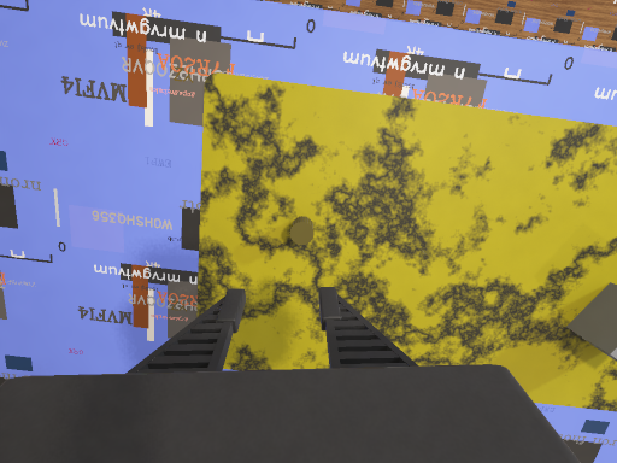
range to the cap seen at (301, 230)	225 mm
range to pixel (265, 252)	257 mm
range to pixel (462, 267)	259 mm
range to pixel (152, 35)	216 mm
